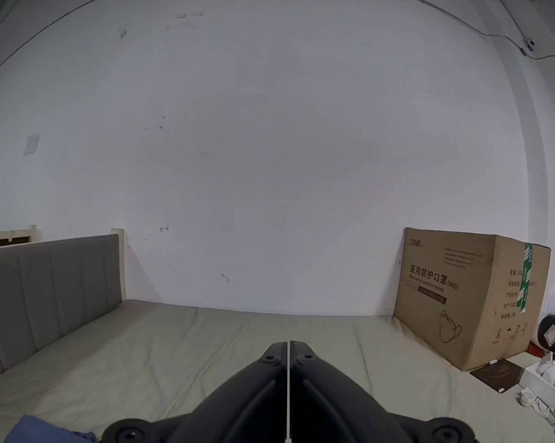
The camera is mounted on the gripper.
Question: Find the real distance, not the image one, between point (416,200) and point (116,245). Tell me briefly.
Answer: In the real scene, point (416,200) and point (116,245) are separated by 63.9 in, point to point.

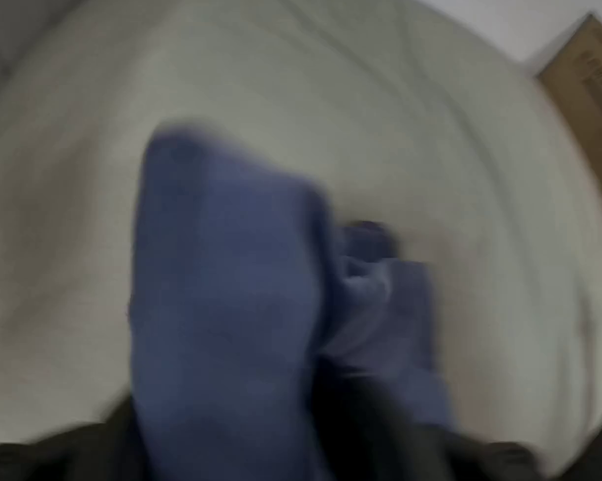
Question: Find the real distance, not the image one, between point (501,256) and point (472,207). Tell me briefly.
Answer: In the real scene, point (501,256) and point (472,207) are separated by 2.6 in, point to point.

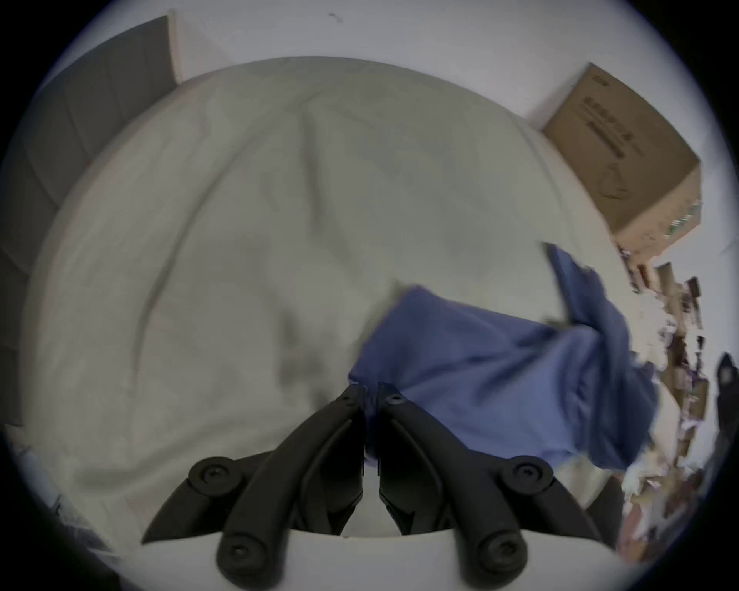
Question: Find the real distance, not the image one, between point (444,326) and point (441,123). Tell me briefly.
Answer: In the real scene, point (444,326) and point (441,123) are separated by 14.0 in, point to point.

